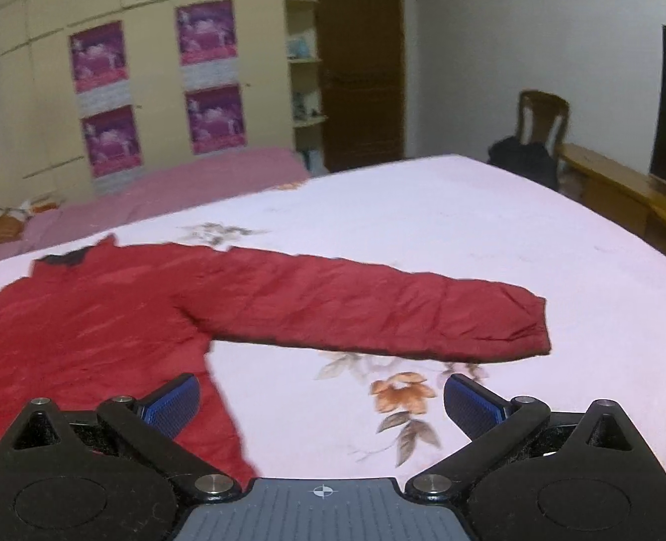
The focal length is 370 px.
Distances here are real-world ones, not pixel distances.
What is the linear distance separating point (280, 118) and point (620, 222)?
2.25m

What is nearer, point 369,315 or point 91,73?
point 369,315

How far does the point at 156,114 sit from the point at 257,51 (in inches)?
32.06

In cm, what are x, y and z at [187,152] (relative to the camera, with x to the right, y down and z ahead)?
(-102.0, -84.2, 242.3)

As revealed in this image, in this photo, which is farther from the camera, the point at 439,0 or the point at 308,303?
the point at 439,0

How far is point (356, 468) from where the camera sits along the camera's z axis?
263 millimetres

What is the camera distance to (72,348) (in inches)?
14.61

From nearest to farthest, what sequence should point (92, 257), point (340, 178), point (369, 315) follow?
point (369, 315) < point (92, 257) < point (340, 178)

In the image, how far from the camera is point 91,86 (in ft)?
6.27

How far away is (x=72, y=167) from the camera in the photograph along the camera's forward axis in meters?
2.12

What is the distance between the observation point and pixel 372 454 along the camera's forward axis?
27.3cm

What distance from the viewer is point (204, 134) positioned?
7.887 ft

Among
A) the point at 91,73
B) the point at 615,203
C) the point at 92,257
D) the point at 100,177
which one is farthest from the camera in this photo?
the point at 100,177

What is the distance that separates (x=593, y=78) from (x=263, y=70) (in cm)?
212.4

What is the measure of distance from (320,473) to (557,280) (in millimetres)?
412

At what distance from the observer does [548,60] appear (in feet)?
5.87

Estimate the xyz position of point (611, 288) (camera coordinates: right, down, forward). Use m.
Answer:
(0.405, 0.019, 0.434)

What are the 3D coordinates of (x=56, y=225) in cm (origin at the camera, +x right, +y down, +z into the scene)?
(-149.0, -26.6, 161.3)

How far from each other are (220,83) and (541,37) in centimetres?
214.6

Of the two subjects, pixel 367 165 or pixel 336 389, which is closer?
pixel 336 389

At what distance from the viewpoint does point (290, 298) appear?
44.7 cm

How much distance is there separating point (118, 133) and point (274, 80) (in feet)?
3.79

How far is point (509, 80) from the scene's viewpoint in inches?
85.16
